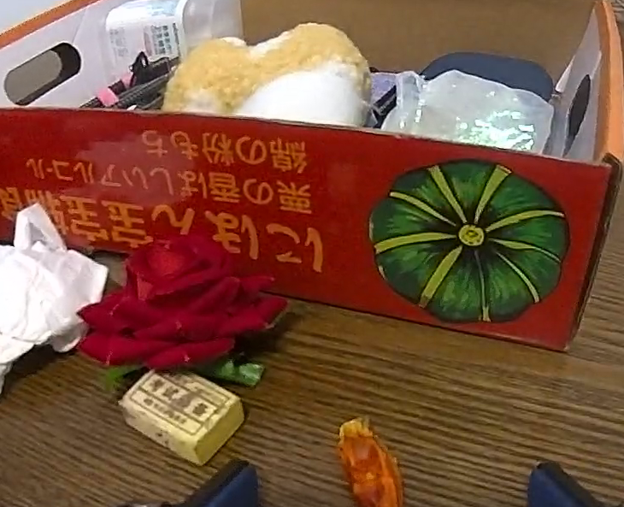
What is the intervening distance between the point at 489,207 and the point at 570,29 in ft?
0.745

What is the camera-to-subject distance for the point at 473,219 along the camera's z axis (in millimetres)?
179

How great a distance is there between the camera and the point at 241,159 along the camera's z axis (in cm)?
19.7

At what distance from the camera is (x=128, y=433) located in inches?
7.36

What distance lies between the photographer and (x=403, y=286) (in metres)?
0.205

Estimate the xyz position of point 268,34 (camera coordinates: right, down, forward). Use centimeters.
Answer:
(-3.2, -14.9, 41.6)

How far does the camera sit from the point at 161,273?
0.622 ft

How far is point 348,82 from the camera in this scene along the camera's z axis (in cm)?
26.3

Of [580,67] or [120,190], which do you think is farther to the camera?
[580,67]

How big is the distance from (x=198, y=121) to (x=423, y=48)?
0.229 m

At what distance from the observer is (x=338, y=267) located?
0.210 metres

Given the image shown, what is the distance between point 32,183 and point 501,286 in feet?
0.607

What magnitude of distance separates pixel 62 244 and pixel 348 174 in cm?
13.5

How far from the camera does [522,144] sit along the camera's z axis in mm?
202

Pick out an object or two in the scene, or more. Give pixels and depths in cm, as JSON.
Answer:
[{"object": "pale yellow wrapped block", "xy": [182, 415], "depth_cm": 17.6}, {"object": "crumpled white tissue", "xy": [5, 306], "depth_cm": 20.2}, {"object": "small orange crinkled wrapper", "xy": [370, 473], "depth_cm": 15.3}]

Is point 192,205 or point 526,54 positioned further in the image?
point 526,54

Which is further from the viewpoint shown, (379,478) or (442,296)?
(442,296)

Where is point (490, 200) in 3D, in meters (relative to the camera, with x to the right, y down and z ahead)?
(0.050, -0.015, 0.174)
